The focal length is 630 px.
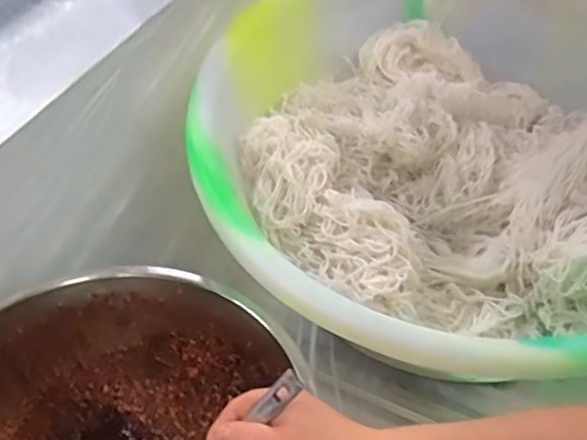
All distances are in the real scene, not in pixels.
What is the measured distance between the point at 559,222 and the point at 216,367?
0.431 meters

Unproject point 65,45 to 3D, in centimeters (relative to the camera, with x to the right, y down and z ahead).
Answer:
(-23.5, -17.9, 70.4)

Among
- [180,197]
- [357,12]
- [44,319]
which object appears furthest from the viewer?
[357,12]

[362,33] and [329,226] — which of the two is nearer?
[329,226]

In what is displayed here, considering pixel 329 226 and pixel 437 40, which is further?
pixel 437 40

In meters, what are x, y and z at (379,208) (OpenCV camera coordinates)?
(0.094, -0.012, 0.682)

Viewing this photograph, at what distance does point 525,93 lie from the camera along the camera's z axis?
0.936 meters

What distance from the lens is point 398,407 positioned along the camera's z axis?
0.672m

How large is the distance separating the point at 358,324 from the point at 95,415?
11.57 inches

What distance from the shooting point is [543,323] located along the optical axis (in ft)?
2.399

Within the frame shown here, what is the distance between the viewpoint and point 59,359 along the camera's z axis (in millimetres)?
653

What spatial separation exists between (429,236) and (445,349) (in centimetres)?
28.0

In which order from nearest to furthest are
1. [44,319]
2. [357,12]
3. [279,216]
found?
[44,319], [279,216], [357,12]

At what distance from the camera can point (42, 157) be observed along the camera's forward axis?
0.656 m

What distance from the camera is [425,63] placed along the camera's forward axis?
877 millimetres

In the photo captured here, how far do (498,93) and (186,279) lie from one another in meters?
0.556

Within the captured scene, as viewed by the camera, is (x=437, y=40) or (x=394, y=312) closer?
(x=394, y=312)

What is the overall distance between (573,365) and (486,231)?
0.322m

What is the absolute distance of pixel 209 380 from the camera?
2.043ft

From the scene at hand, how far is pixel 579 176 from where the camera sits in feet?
2.403

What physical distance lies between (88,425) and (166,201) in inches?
11.12

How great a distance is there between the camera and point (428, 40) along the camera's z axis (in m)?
0.868

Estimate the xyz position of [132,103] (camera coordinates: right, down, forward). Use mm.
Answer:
(-179, -129, 745)
